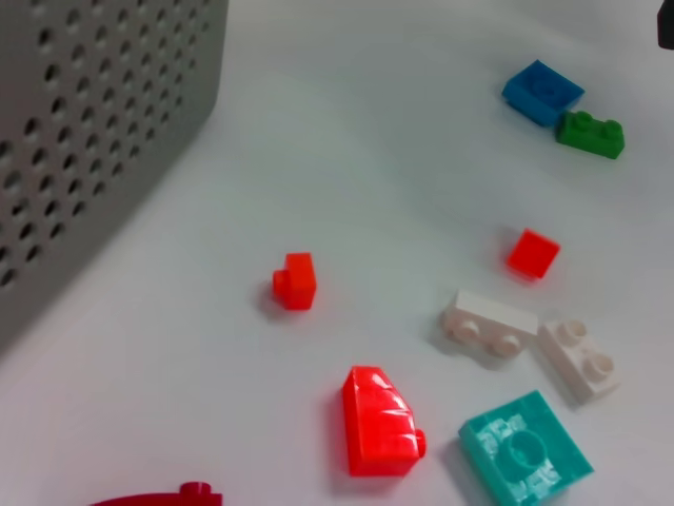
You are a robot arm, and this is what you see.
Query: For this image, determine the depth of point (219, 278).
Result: Around 242 mm.
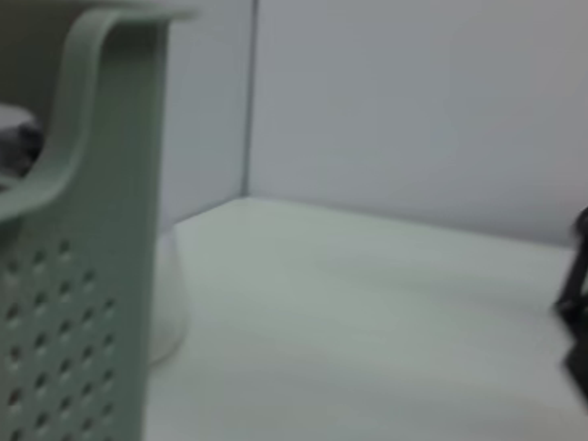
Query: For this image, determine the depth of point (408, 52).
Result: Around 824 mm.
